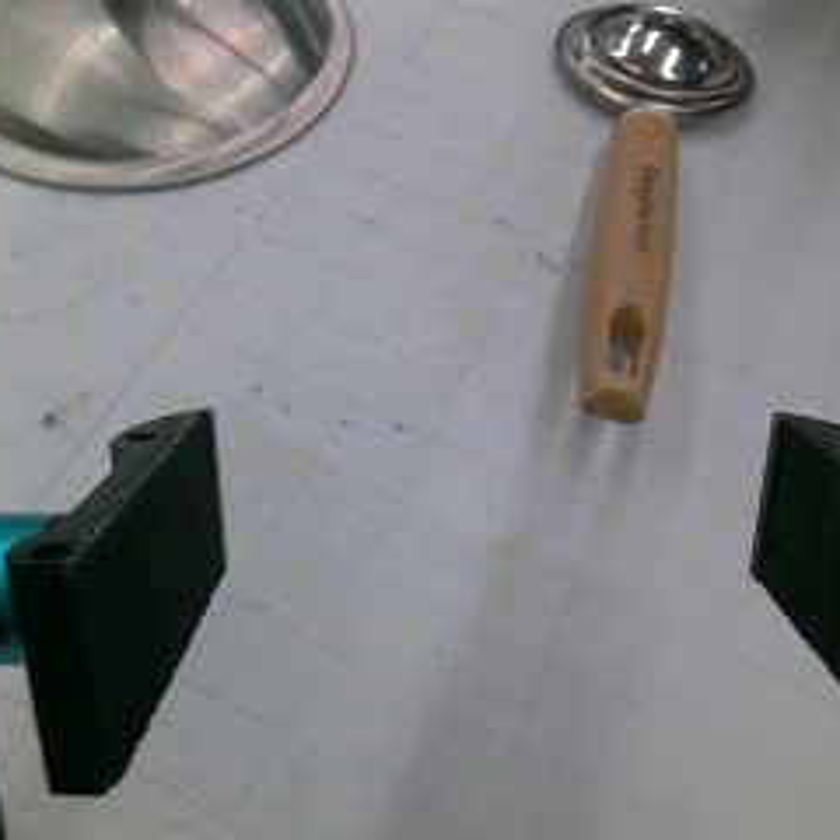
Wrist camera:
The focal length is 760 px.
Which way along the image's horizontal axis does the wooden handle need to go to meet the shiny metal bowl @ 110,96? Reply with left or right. Left.
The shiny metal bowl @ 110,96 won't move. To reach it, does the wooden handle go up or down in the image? Up.
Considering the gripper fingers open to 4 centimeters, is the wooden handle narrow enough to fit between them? Yes.
